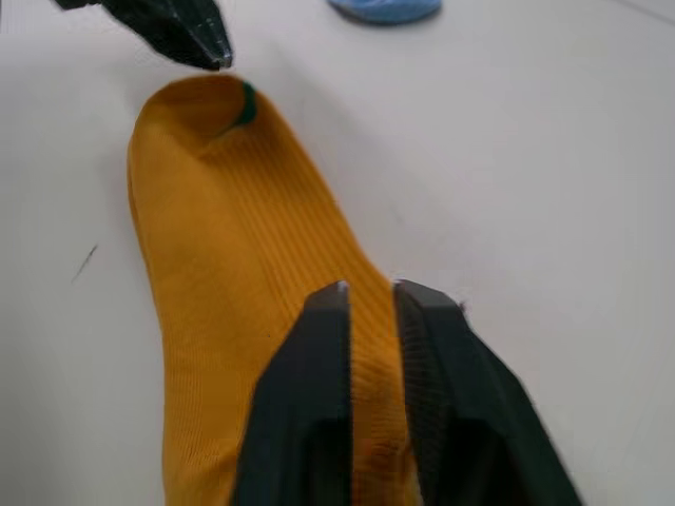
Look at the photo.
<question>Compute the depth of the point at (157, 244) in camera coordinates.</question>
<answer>Roughly 0.157 m.</answer>
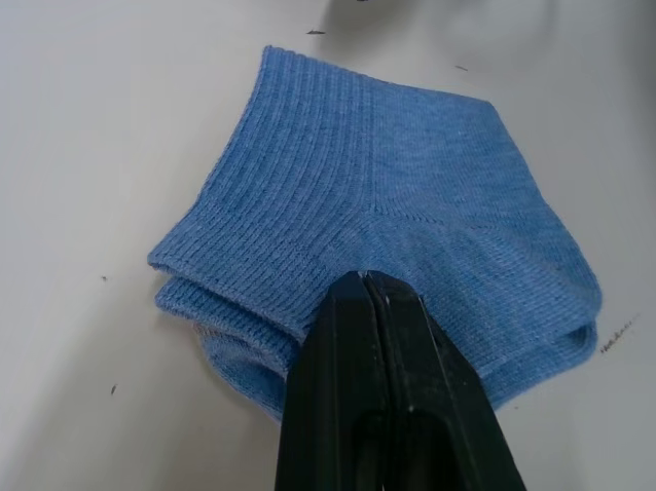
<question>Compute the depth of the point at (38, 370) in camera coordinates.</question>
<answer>Roughly 0.100 m.</answer>
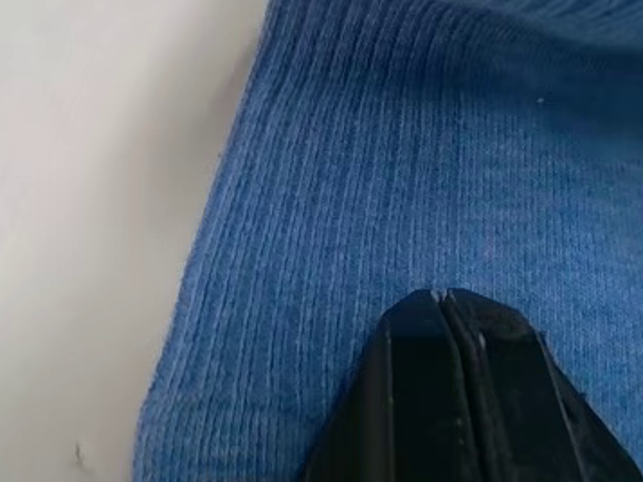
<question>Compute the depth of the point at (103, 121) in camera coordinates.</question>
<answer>Roughly 0.135 m.</answer>
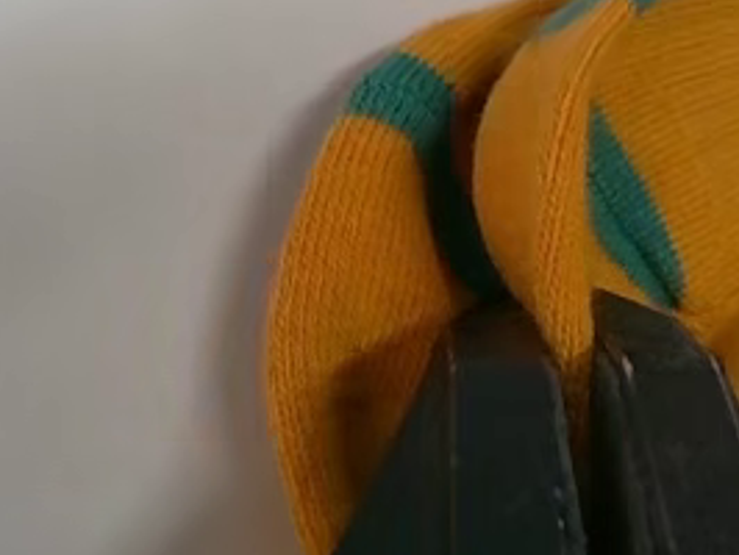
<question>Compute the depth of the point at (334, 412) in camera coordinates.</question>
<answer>Roughly 0.095 m.</answer>
